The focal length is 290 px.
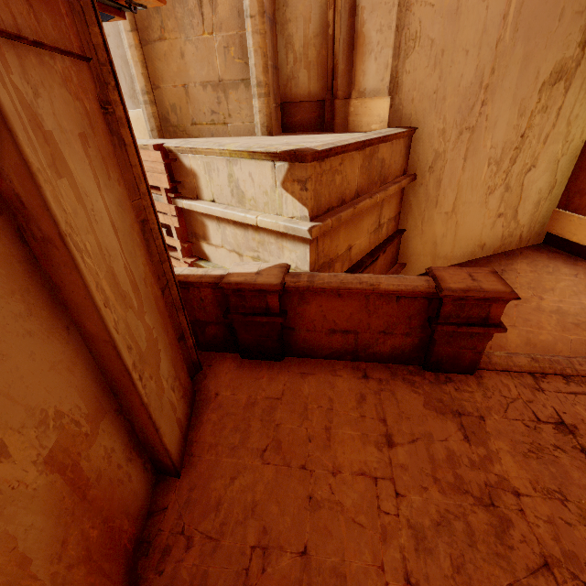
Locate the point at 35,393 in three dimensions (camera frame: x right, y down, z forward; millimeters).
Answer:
(-1283, 499, 1459)

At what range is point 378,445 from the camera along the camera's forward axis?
9.45 ft

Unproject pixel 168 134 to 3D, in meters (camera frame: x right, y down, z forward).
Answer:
(-2.71, -3.44, 6.35)

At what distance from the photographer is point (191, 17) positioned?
518 cm

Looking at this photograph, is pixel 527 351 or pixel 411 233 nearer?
pixel 527 351

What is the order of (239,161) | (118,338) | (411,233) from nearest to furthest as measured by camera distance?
1. (118,338)
2. (239,161)
3. (411,233)

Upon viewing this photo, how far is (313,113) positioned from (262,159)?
3.10m

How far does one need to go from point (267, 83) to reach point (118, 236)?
4862 mm

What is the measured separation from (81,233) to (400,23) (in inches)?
247

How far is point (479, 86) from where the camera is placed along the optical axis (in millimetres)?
5688

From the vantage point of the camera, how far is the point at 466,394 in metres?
3.34

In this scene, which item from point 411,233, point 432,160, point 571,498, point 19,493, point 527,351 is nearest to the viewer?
point 19,493

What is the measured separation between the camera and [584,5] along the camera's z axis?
5223mm

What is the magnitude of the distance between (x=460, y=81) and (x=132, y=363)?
7199 mm

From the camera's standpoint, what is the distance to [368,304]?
334 cm

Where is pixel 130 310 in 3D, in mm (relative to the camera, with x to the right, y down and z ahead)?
(-1146, 126, 2066)

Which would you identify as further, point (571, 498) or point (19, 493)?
point (571, 498)

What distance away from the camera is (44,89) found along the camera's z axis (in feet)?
4.66

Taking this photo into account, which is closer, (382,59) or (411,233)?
(382,59)

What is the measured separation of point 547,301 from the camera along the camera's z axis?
6031 millimetres

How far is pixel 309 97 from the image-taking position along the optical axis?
6.11 meters

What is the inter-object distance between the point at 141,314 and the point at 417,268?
711 centimetres

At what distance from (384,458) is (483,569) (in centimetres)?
94
